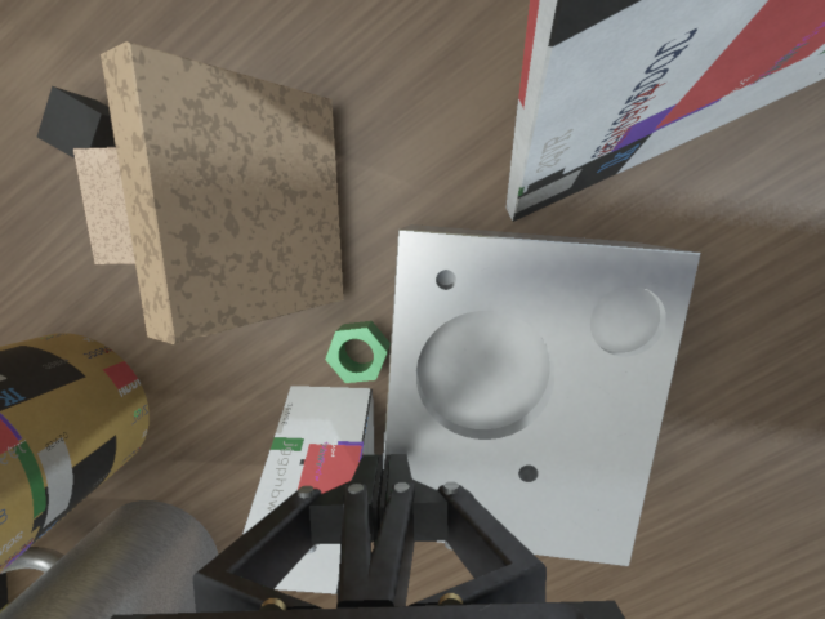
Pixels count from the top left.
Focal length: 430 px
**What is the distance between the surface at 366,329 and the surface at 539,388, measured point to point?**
Approx. 8.0 cm.

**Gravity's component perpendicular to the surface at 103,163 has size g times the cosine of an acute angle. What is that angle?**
Approx. 0 degrees.

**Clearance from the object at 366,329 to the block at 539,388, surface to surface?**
Approx. 0.6 cm.

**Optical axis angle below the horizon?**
Approx. 76 degrees.

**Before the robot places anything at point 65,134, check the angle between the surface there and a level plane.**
Approx. 0 degrees.

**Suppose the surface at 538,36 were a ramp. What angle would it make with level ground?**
Approx. 90 degrees.

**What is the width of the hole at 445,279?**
Approx. 0.7 cm.

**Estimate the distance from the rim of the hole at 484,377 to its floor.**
Approx. 0.8 cm.

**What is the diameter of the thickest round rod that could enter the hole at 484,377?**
Approx. 5.1 cm.

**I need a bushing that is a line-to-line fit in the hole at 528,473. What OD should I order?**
Approx. 0.8 cm.

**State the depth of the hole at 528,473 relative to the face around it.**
Approx. 0.8 cm.

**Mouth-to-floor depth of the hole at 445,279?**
Approx. 1.0 cm.

